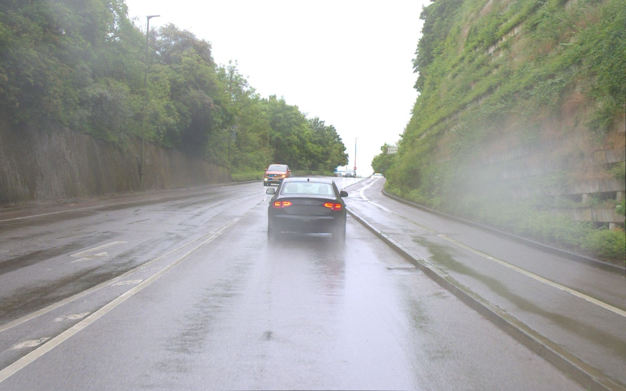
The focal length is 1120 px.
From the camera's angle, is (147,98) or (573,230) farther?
(147,98)

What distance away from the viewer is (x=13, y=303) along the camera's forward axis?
12679 millimetres

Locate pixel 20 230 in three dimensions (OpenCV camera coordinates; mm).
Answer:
(-6408, 863, 24603)

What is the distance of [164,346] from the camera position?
32.4 feet

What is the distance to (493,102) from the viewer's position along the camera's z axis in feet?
125

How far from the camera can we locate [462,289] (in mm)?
14725

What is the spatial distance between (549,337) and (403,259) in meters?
10.2

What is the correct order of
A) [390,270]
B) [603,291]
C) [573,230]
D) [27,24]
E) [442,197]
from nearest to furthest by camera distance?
1. [603,291]
2. [390,270]
3. [573,230]
4. [27,24]
5. [442,197]

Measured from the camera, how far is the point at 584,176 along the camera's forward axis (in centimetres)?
2436

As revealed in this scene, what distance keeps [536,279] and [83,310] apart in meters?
6.81

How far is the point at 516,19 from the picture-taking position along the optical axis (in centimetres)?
4081

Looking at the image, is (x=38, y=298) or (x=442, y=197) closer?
(x=38, y=298)

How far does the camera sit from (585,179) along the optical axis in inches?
939

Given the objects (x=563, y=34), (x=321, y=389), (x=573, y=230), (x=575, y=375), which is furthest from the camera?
(x=563, y=34)

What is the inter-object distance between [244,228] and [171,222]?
260 centimetres

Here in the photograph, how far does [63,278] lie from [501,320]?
21.4 feet

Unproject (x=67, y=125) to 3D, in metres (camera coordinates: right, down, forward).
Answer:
(-8.63, -2.33, 39.69)

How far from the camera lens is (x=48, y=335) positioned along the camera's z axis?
33.9 feet

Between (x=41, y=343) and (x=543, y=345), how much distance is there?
4.39 meters

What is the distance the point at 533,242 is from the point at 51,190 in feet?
61.0

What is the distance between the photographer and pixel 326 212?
2370cm

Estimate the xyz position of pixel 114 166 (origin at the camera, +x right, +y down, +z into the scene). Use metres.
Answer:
(-7.92, -1.01, 44.97)

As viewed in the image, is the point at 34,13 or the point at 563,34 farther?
the point at 34,13
